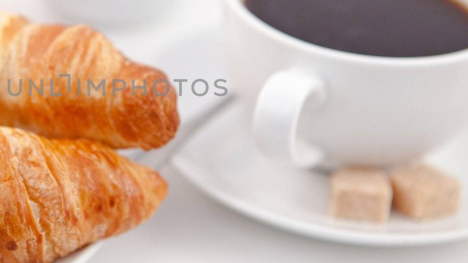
To fit around the brown sugar cube seen at 425,192, the fingers should spread 17 mm.
The black coffee seen at 364,11 appears at a camera distance of 427 mm.
